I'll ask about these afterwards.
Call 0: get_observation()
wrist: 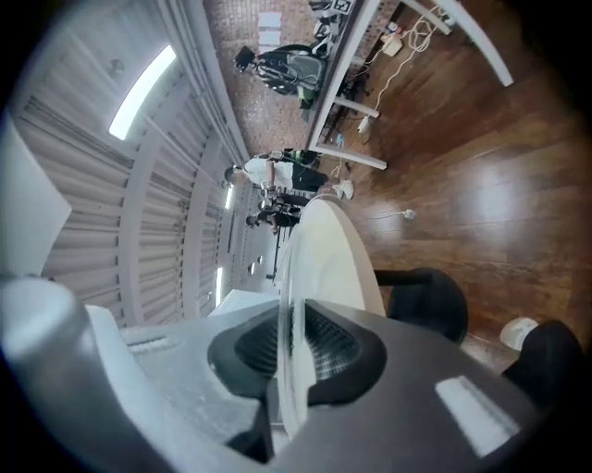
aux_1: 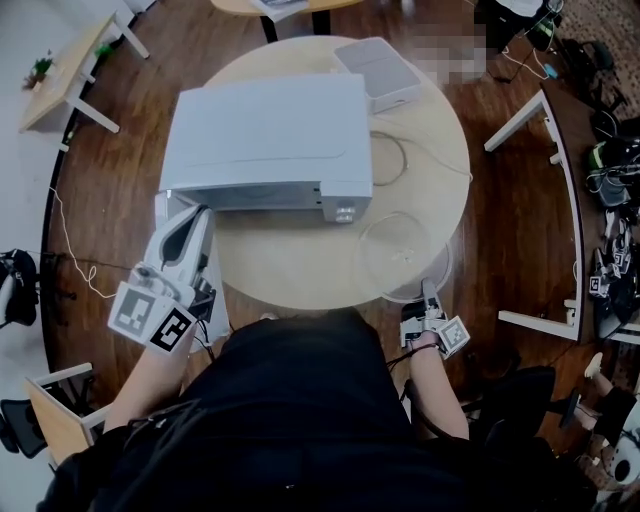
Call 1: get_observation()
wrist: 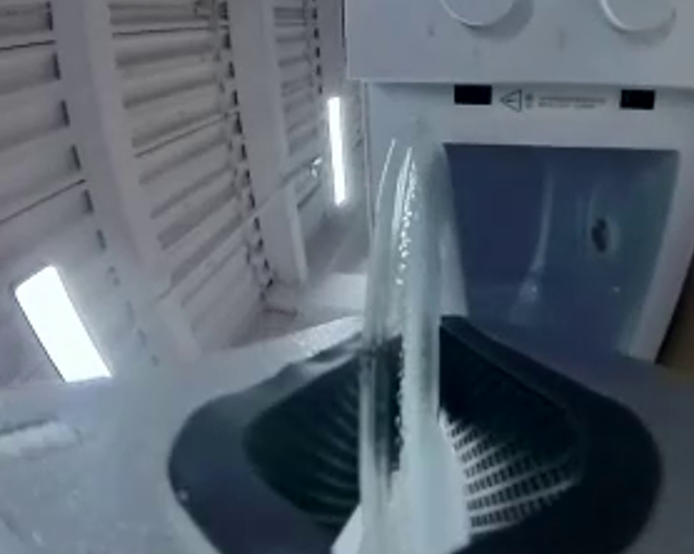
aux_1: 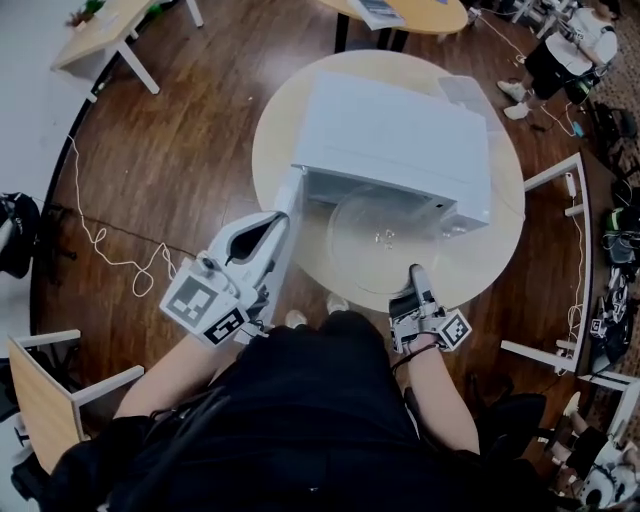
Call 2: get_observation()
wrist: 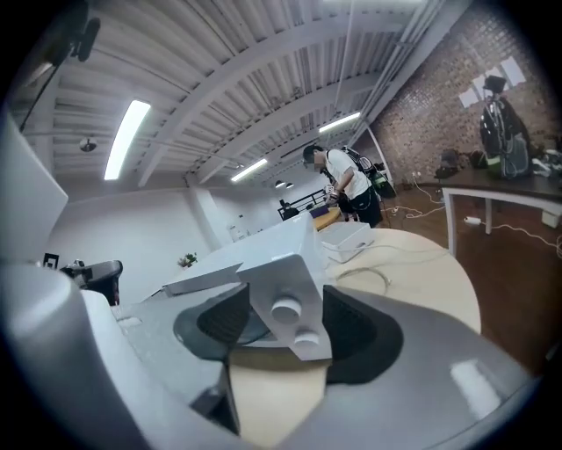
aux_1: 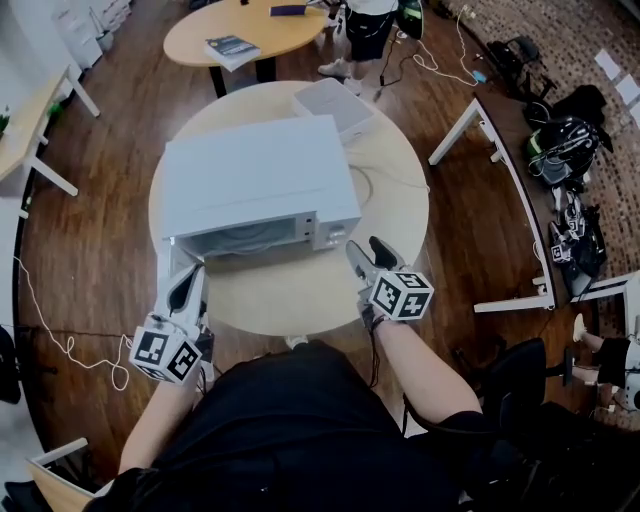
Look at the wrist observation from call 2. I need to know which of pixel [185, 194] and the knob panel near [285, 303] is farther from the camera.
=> pixel [185, 194]
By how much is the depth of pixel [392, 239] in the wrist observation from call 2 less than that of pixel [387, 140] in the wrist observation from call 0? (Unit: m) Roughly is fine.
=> 0.5 m
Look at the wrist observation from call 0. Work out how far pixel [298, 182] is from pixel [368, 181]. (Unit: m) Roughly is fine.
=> 0.8 m
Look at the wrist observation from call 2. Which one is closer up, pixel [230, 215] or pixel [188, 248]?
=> pixel [188, 248]
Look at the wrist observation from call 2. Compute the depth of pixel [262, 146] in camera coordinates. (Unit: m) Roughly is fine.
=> 3.6 m
